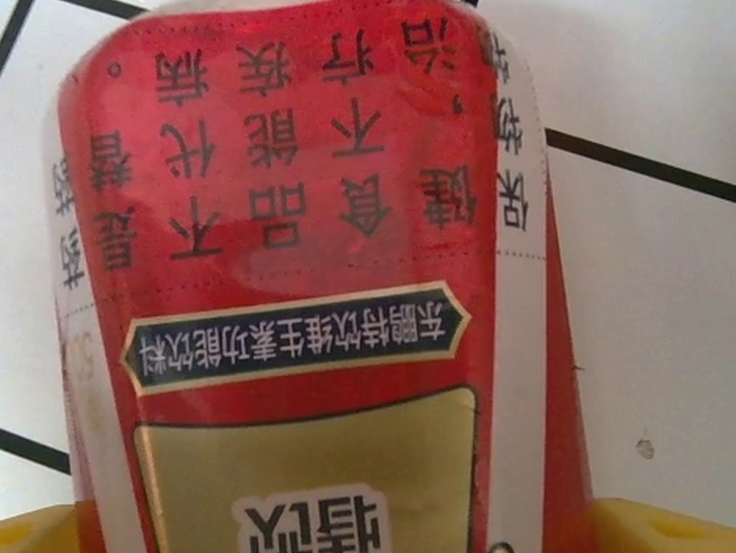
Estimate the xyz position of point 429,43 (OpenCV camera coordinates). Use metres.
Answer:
(0.007, -0.026, 0.070)

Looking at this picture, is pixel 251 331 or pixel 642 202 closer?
pixel 251 331

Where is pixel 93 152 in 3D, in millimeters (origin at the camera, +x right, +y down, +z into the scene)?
(-31, -14, 68)

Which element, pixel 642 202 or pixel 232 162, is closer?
pixel 232 162

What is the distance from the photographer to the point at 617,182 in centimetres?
13.9

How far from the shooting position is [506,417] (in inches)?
2.61

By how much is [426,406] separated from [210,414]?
0.022m

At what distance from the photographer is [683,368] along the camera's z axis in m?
0.131

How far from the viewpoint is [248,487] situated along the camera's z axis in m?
0.061

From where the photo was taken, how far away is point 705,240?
0.137m

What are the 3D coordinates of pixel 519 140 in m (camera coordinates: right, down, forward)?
(0.017, -0.016, 0.073)

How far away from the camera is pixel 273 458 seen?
6.2 cm

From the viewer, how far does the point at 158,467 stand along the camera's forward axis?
0.062m

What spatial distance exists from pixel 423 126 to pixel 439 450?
0.034 m

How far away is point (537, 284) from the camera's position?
0.073 metres

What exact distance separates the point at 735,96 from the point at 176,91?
0.129 meters

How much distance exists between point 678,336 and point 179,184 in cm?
11.0

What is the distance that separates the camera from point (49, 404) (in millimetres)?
124

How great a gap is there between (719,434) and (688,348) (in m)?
0.018

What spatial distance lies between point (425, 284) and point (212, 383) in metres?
0.024
